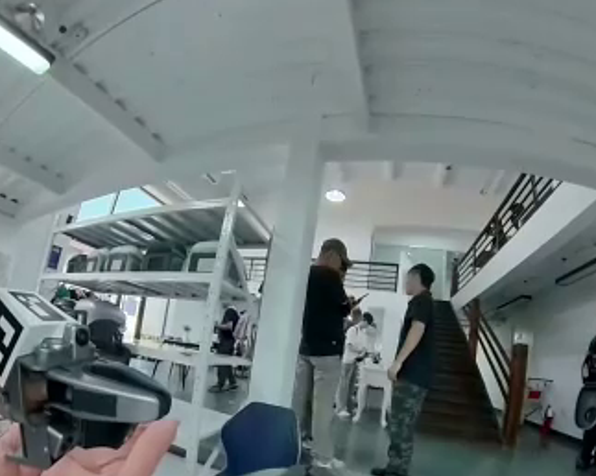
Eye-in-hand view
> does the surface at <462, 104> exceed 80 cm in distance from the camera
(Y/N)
Y
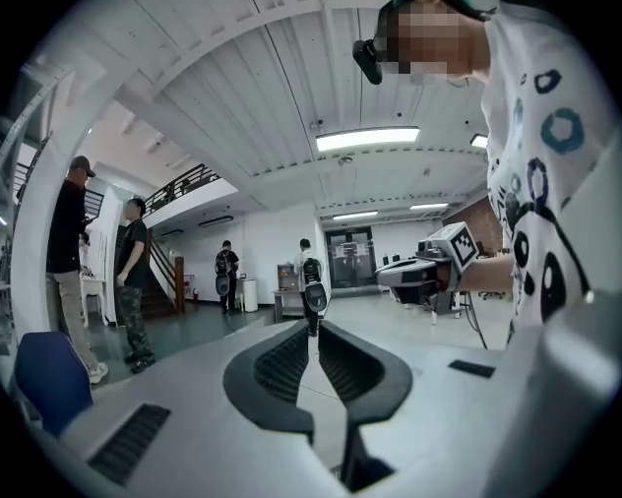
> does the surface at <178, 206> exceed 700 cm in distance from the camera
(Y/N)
N
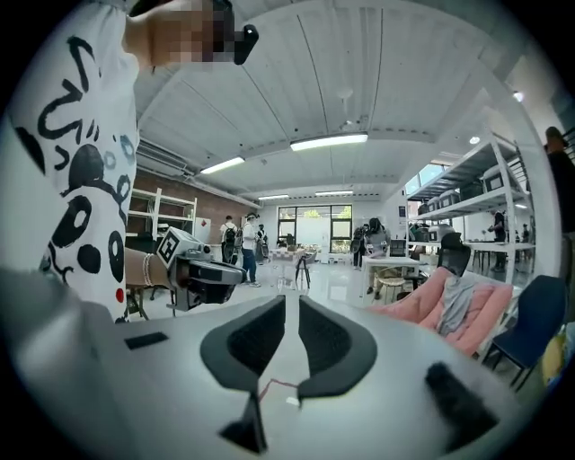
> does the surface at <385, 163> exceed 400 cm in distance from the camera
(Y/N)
N
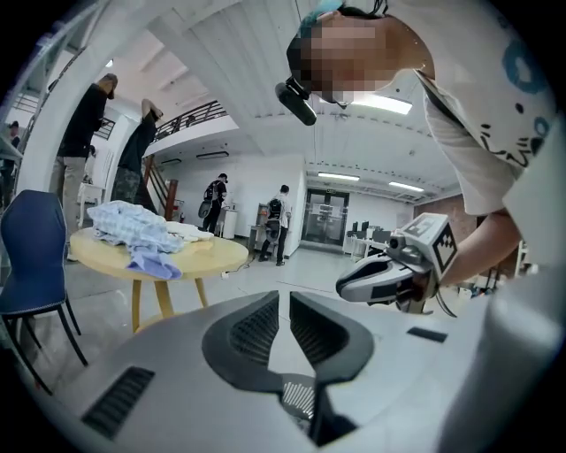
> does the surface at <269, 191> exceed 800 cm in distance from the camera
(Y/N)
N
